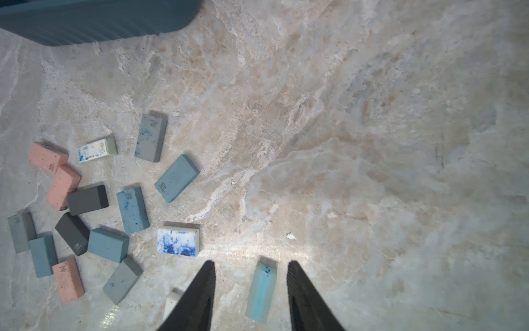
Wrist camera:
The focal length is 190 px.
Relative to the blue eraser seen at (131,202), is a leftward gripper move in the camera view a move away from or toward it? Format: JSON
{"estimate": "toward"}
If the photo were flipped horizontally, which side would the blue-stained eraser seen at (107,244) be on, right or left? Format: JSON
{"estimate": "right"}
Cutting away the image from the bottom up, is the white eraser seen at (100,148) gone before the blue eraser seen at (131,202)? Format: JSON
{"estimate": "no"}
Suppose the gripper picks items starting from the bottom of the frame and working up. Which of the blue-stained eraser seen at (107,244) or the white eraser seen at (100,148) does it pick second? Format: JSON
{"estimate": "the white eraser"}
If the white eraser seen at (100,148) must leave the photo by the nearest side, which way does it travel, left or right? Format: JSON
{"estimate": "left"}
